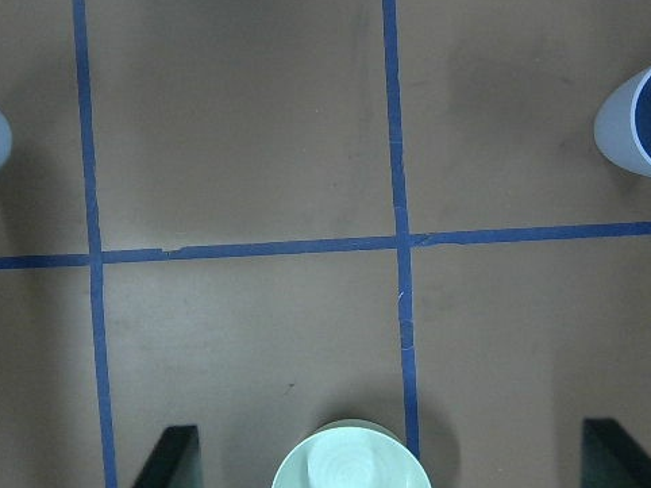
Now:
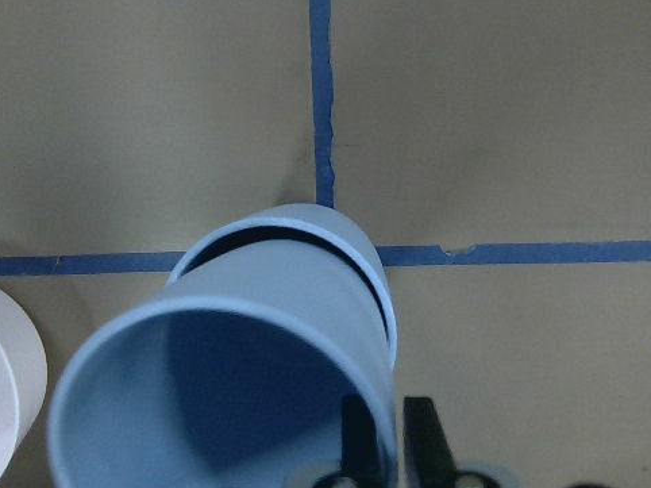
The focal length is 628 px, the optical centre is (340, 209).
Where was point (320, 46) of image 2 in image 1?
[86, 131]
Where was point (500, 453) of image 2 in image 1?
[202, 376]
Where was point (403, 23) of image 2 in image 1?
[132, 117]
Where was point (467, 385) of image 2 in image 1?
[181, 334]
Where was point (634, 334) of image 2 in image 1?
[275, 298]
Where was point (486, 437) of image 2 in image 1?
[194, 366]
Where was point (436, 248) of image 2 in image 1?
[159, 249]
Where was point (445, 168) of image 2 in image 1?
[160, 201]
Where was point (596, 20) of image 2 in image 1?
[240, 115]
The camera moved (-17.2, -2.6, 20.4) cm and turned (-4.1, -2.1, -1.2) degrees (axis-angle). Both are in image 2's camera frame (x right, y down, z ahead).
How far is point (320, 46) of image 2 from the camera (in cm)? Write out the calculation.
Match in image 1: (86, 131)
Lens distortion: small
Without the rotation = (86, 131) rotated by (4.1, 2.1, 1.2) degrees = (112, 81)
Shift in x = 112 - 320 = -208 px
Pixels from centre = 112 - 340 = -228 px
Depth = (focal length * move right - pixels from centre * move ahead) / shift = (628 * (-17.2) - (-228) * 20.4) / (-208) = (-10801.6 - (-4651.2)) / (-208) = -6150.4 / (-208) = 29.6 cm
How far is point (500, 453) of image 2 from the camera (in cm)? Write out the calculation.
Match in image 1: (202, 376)
Lens distortion: small
Without the rotation = (202, 376) rotated by (4.1, 2.1, 1.2) degrees = (225, 325)
Shift in x = 225 - 500 = -275 px
Pixels from centre = 225 - 340 = -115 px
Depth = (focal length * move right - pixels from centre * move ahead) / shift = (628 * (-17.2) - (-115) * 20.4) / (-275) = (-10801.6 - (-2346)) / (-275) = -8455.6 / (-275) = 30.7 cm
